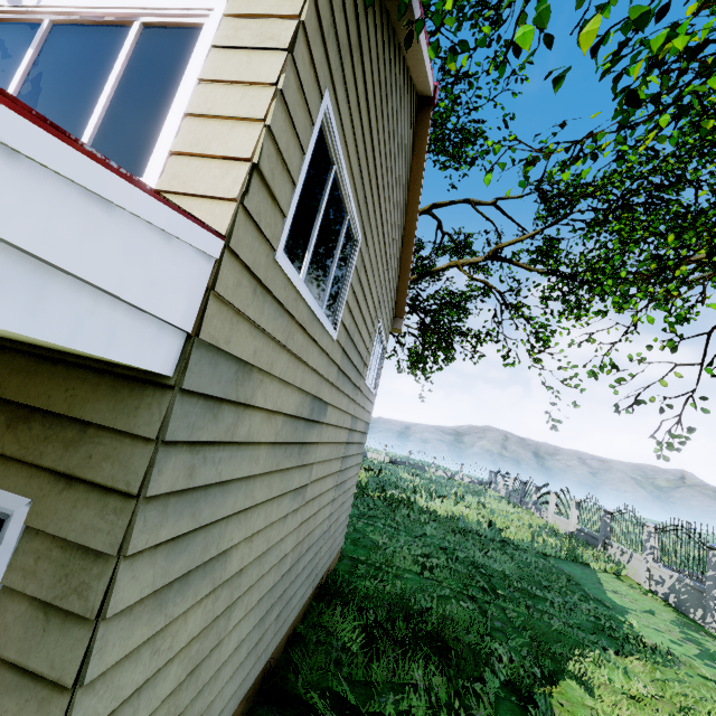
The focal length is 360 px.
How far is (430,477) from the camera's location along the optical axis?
3422 cm

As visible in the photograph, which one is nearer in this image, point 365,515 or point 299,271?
point 299,271

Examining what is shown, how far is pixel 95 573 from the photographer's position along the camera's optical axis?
60.4 inches

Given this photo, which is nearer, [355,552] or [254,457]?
[254,457]

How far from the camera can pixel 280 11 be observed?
213 centimetres

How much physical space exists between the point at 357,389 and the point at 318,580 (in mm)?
3442

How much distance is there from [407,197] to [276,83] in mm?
6455

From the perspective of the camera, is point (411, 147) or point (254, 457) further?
point (411, 147)

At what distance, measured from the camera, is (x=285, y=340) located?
2.81 m

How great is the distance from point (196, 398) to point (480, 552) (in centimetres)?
1367

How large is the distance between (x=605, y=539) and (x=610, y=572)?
254 centimetres

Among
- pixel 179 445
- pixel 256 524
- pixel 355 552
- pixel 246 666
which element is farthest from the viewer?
pixel 355 552

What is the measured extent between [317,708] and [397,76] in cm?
783

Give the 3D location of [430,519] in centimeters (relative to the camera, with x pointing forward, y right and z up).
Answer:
(1567, 316, -708)

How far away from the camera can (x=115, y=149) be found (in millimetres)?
2146

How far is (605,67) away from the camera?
386cm

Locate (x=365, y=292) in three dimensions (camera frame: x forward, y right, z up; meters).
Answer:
(5.46, 0.11, 1.00)

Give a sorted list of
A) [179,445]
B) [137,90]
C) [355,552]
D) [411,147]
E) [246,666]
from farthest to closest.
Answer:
[355,552] → [411,147] → [246,666] → [137,90] → [179,445]

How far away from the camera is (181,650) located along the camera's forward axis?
2197 millimetres

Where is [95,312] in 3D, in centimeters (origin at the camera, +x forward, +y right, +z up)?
(123, -90, 16)

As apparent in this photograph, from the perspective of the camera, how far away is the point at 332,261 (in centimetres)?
379

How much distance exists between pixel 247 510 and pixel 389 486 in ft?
64.1

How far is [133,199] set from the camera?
49.4 inches
